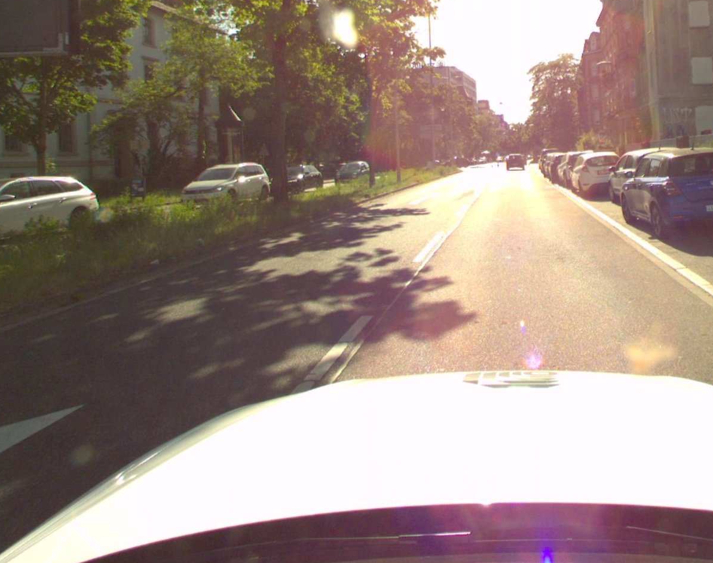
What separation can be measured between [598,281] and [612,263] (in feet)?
3.50

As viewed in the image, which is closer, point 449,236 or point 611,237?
point 611,237

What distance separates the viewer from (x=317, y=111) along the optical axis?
55754mm

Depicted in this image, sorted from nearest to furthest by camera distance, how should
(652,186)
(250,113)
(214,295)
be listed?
(214,295)
(652,186)
(250,113)

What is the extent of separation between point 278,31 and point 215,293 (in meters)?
10.1

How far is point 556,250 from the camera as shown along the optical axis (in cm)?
864

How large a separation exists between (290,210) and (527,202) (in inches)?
268

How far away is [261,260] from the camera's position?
30.7 feet

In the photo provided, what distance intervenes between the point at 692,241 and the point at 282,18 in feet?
36.5

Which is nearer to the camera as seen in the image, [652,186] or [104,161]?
[652,186]

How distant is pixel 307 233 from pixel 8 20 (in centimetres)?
600

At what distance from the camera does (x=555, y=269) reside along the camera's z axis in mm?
7280

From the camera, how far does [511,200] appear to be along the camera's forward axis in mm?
17518

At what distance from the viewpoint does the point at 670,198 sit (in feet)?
28.2

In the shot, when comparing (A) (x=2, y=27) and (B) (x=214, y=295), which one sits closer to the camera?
(B) (x=214, y=295)

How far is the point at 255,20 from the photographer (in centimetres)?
1513

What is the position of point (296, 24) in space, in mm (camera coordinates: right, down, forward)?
(-1599, -6605, 15075)

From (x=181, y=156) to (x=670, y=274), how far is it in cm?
4110

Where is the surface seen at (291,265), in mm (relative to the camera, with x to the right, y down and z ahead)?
(-827, -255, 8830)

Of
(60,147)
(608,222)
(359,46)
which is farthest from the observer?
(60,147)

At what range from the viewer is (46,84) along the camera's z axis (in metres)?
25.0

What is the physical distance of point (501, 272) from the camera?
7270 mm

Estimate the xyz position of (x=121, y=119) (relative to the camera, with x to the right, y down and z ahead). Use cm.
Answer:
(-1520, -1092, 4250)
